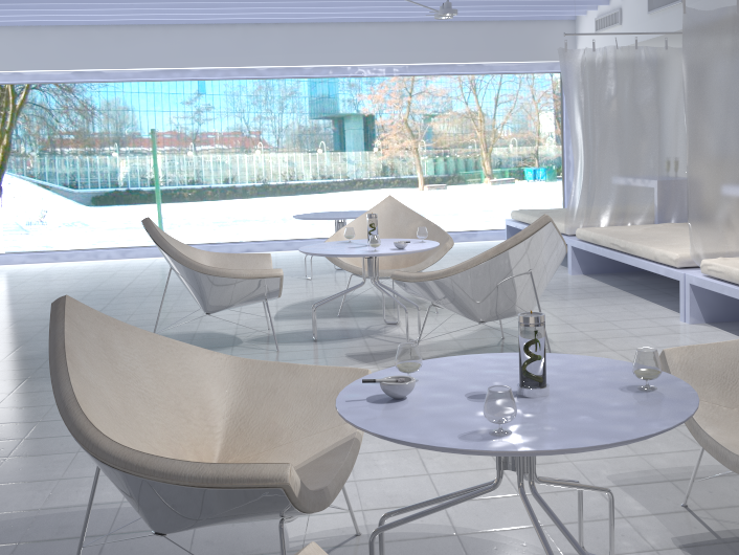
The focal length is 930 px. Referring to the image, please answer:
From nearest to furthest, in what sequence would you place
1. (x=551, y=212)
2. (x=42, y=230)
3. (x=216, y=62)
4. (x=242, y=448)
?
1. (x=242, y=448)
2. (x=551, y=212)
3. (x=216, y=62)
4. (x=42, y=230)

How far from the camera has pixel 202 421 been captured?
262cm

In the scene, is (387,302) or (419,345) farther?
(387,302)

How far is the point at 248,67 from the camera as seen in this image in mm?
9987

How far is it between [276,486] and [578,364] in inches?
34.5

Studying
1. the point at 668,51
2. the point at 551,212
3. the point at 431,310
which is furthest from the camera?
the point at 551,212

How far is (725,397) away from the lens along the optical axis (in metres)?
2.67

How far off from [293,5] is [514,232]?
324 centimetres

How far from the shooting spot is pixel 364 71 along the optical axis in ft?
33.3

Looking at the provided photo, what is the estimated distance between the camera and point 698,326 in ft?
17.6

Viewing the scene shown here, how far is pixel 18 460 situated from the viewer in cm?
356

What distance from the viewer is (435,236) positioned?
647cm

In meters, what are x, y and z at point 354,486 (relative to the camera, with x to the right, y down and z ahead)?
(-0.05, 0.69, 3.10)

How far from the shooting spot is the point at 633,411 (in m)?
1.95

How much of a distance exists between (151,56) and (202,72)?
550 millimetres

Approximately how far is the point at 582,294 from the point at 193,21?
5392 millimetres

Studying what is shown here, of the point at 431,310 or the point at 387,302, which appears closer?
the point at 431,310

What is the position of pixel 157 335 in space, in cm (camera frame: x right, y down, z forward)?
(-59, 16, 265)

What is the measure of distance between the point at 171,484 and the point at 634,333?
3.81 metres

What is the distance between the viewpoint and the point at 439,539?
104 inches

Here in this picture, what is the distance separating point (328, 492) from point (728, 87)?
13.6 ft

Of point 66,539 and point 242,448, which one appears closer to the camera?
point 242,448

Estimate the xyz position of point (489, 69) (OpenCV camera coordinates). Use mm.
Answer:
(1346, -2336, 10294)
